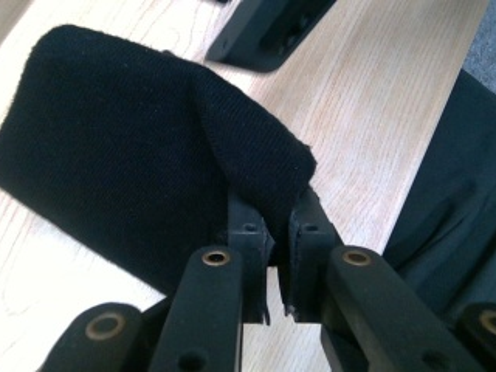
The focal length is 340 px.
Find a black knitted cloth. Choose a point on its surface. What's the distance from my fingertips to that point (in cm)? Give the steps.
Where the fingertips would meet: at (261, 208), depth ≈ 11.4 cm
Black knitted cloth: at (129, 163), depth ≈ 9.8 cm
Ahead = object depth − fingertip depth = 9.8 − 11.4 = -1.6 cm
Right of the fingertips ≈ -4.0 cm
Down from the fingertips ≈ -1.4 cm
Total distance = √(ahead² + right² + down²) = √((-1.6)² + (-4.0)² + (-1.4)²) = 4.5 cm
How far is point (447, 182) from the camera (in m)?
0.221
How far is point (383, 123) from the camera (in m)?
0.157
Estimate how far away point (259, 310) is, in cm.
8.1
